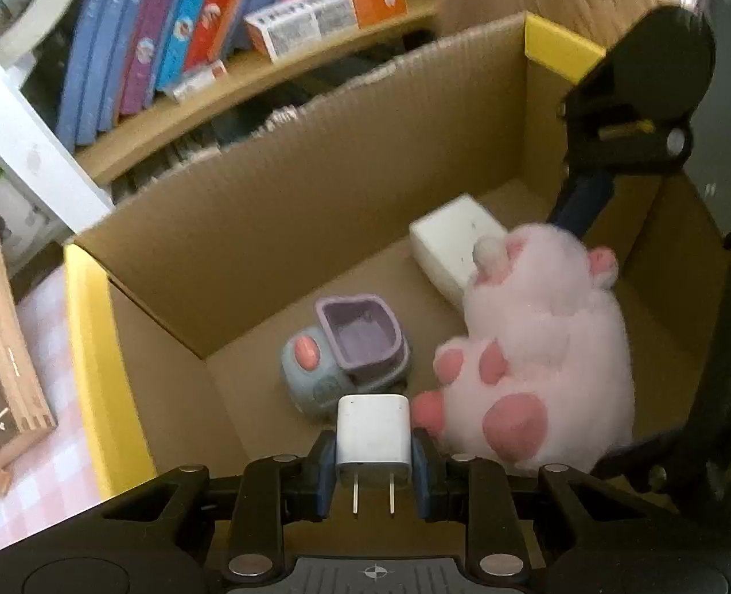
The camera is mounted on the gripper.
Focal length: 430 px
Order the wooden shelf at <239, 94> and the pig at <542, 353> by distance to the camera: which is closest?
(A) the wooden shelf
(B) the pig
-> B
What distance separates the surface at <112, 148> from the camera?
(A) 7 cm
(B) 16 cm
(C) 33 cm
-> C
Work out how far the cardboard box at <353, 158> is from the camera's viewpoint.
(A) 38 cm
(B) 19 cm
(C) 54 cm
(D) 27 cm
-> B
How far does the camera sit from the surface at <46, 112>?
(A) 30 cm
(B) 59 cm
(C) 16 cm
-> A
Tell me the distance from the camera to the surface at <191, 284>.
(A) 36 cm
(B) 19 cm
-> B
